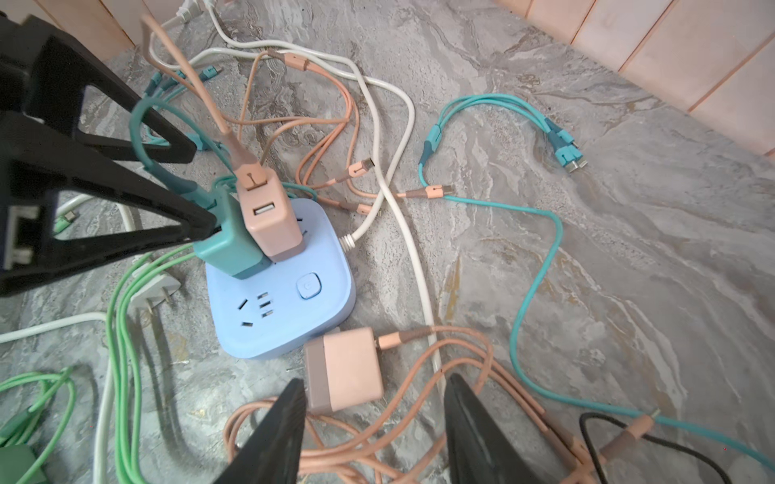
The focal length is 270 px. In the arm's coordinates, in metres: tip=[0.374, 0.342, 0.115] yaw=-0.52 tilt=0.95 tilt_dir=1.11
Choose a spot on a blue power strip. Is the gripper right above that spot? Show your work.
Blue power strip: pixel (278, 308)
Spot straight below the gripper: (377, 388)
Offset right in the picture ≈ -0.063 m
Offset up in the picture ≈ 0.045 m
Picture right, in the arm's axes = (cos(yaw), sin(yaw)) = (cos(-0.52), sin(-0.52)) = (0.868, -0.497)
Picture up, in the arm's axes = (-sin(yaw), cos(yaw)) = (0.497, 0.868)
Move = offset right · picture right + offset up · picture up = -0.063 · (0.868, -0.497) + 0.045 · (0.497, 0.868) = (-0.032, 0.070) m
New position = tip + move = (0.374, 0.342) + (-0.032, 0.070) = (0.342, 0.412) m
Length of the move = √((-0.032)² + 0.070²) = 0.077 m
Lined up (within 0.02 m)? 0.077 ≥ 0.02, so no
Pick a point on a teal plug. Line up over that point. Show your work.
Teal plug: pixel (230, 251)
Spot straight below the gripper: (377, 388)
Offset right in the picture ≈ -0.082 m
Offset up in the picture ≈ 0.068 m
Picture right, in the arm's axes = (cos(yaw), sin(yaw)) = (cos(-0.52), sin(-0.52)) = (0.868, -0.497)
Picture up, in the arm's axes = (-sin(yaw), cos(yaw)) = (0.497, 0.868)
Move = offset right · picture right + offset up · picture up = -0.082 · (0.868, -0.497) + 0.068 · (0.497, 0.868) = (-0.037, 0.100) m
New position = tip + move = (0.374, 0.342) + (-0.037, 0.100) = (0.337, 0.442) m
Length of the move = √((-0.037)² + 0.100²) = 0.107 m
Lined up before the move (within 0.02 m)? 0.107 ≥ 0.02, so no
